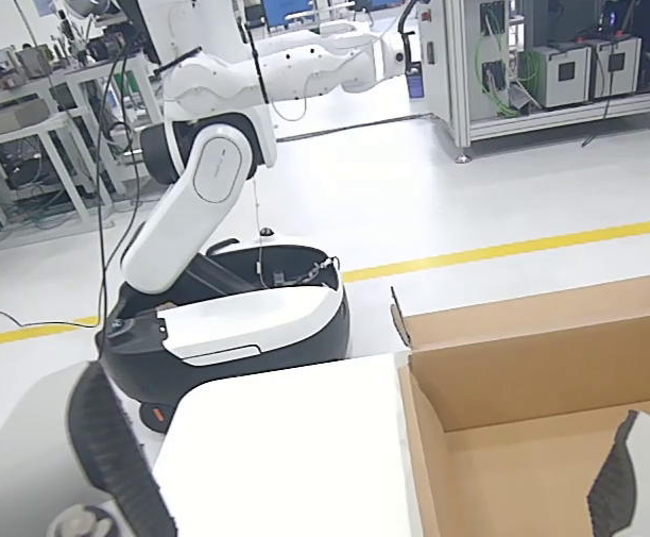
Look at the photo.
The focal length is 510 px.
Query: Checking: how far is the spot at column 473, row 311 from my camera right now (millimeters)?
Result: It's about 588 mm away.
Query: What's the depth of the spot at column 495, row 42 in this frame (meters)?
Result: The spot at column 495, row 42 sits about 2.868 m away.
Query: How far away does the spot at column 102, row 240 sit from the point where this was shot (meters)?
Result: The camera is 2.923 m from the spot at column 102, row 240.
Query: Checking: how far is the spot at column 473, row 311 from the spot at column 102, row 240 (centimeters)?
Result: Somewhere around 271.7 cm.
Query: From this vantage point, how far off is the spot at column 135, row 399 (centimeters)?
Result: It's about 138.0 cm away.
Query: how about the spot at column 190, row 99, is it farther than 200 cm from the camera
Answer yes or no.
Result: no
